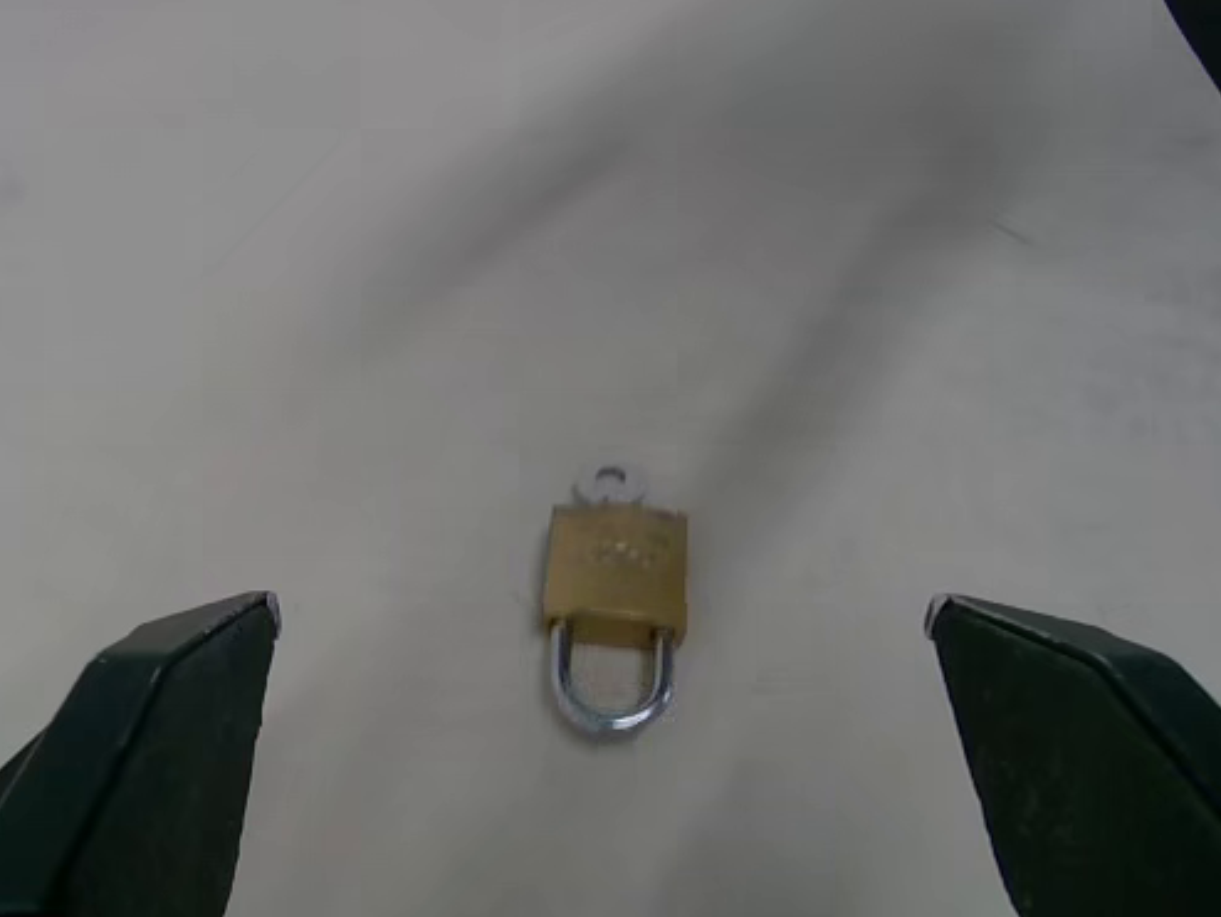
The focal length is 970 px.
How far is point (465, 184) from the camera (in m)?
0.223
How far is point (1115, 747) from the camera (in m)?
0.072
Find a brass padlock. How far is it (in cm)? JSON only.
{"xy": [614, 552], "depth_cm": 15.9}
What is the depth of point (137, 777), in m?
0.067
